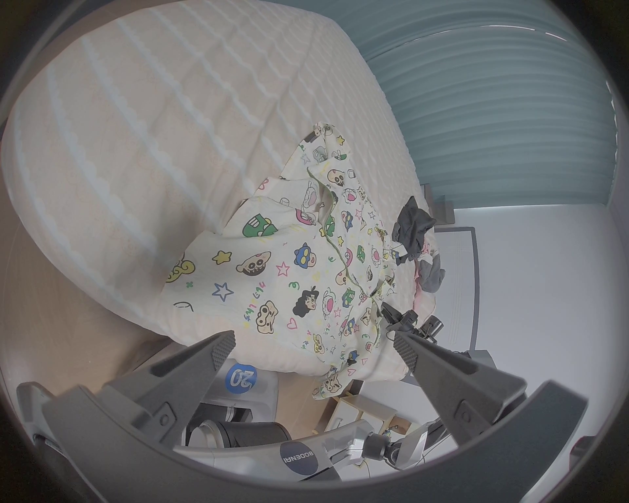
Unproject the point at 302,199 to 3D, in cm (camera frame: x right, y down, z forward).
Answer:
(-2.1, -9.0, 28.4)

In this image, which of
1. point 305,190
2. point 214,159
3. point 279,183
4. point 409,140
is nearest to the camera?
point 214,159

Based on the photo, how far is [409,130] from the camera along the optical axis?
3.765 feet

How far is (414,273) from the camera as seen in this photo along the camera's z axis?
938mm

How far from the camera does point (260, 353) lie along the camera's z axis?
0.245 metres

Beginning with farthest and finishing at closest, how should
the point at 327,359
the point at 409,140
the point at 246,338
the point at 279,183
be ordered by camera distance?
1. the point at 409,140
2. the point at 327,359
3. the point at 279,183
4. the point at 246,338

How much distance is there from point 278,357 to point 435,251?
121.2cm

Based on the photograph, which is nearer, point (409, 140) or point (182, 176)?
point (182, 176)

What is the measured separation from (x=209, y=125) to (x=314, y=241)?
0.824ft

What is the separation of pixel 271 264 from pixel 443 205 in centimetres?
208.2

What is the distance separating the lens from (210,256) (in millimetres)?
186

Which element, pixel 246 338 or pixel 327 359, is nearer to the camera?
pixel 246 338

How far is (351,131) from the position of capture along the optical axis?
450mm

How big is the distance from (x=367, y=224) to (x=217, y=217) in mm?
399

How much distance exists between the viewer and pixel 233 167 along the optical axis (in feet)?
0.684

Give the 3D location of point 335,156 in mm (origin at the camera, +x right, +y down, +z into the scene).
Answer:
(49, -219, 358)

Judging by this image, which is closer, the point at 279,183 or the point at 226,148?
the point at 226,148

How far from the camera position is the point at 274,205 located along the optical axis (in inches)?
9.89

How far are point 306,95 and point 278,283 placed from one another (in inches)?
16.77

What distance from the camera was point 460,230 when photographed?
4.548 feet

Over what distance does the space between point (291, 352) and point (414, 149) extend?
70.30 inches

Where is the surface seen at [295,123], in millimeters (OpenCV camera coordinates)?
(-37, -259, 292)

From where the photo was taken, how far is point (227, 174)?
20.2 centimetres
